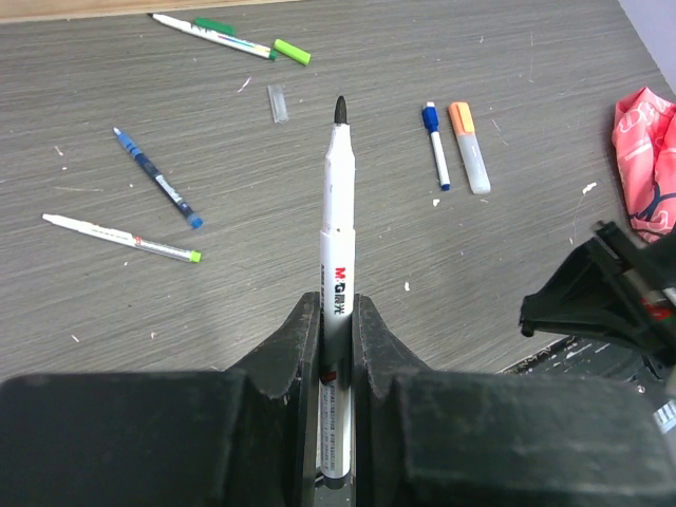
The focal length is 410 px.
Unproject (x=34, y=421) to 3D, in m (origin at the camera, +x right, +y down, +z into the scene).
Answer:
(-0.024, 0.013, 0.033)

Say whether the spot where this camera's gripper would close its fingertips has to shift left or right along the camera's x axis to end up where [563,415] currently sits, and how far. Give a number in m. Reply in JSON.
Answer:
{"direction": "right", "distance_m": 0.020}

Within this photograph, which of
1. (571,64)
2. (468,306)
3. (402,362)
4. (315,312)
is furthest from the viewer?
(571,64)

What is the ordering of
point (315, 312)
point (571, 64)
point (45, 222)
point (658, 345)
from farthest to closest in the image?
point (571, 64), point (45, 222), point (658, 345), point (315, 312)

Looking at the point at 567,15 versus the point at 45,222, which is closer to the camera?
the point at 45,222

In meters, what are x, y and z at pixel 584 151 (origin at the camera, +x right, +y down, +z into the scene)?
(0.334, -0.141, 0.557)

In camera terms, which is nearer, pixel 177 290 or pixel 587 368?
pixel 177 290

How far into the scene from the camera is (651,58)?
2.202 ft

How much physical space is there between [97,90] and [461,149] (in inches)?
15.19

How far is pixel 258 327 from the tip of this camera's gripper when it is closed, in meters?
0.231

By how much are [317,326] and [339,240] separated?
0.025 m

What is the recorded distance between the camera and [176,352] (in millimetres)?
340

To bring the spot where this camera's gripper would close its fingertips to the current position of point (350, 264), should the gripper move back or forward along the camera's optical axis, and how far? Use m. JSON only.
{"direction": "back", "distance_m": 0.032}

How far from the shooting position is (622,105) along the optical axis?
0.578 m

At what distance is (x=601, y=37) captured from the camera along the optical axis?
0.648m

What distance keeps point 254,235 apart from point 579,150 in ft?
1.489

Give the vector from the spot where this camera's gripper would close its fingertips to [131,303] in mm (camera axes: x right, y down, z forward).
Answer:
(-169, 23, 192)

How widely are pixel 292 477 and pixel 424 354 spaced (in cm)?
34.7

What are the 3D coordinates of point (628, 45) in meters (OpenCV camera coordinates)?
(0.471, -0.339, 0.664)

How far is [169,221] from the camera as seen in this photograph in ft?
1.212

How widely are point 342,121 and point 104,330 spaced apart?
30.7 centimetres

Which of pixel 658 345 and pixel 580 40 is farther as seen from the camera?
pixel 580 40

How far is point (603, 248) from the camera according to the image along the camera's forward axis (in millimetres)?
300

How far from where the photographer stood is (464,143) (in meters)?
0.483

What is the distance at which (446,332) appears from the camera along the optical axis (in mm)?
417

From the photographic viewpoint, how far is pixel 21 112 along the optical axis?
0.360 meters

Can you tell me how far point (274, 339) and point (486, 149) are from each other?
1.560ft
